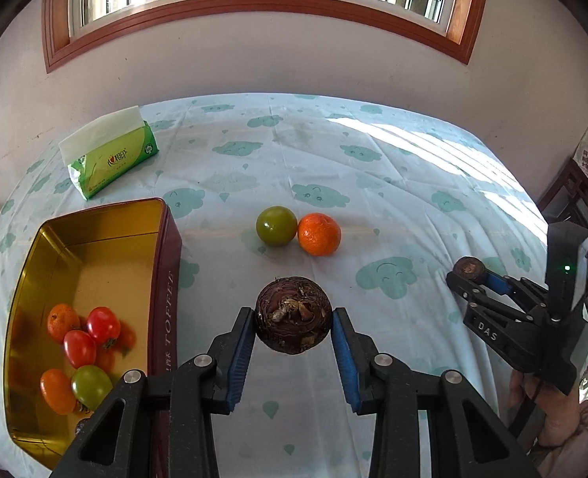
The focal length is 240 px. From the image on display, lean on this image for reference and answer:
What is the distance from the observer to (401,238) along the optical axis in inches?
9.87

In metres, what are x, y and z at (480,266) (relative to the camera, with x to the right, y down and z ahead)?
(0.202, 0.026, 0.205)

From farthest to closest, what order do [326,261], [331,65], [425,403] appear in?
[331,65] → [326,261] → [425,403]

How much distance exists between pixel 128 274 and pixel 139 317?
1.86 inches

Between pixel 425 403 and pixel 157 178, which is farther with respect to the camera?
pixel 157 178

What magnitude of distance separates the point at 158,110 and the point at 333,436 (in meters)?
0.599

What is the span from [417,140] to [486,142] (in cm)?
83.5

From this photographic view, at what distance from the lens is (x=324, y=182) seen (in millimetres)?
295

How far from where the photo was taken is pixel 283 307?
0.339 ft

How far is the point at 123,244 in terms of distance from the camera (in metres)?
0.209

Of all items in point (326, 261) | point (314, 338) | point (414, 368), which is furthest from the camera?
point (326, 261)

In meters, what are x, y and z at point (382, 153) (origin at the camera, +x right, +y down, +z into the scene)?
(0.145, -0.142, 0.364)

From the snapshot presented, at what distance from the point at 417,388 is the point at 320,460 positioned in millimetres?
122

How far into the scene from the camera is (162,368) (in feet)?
0.398

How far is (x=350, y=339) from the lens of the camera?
0.284 feet

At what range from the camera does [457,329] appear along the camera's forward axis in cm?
18.7

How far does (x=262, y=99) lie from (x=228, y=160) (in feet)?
0.818

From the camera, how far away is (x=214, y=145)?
33.0cm

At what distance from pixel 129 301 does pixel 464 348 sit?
1.039 feet

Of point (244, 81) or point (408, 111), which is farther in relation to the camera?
point (244, 81)

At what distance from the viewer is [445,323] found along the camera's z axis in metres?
0.191

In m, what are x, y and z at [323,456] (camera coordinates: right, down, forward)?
(0.021, 0.152, 0.119)
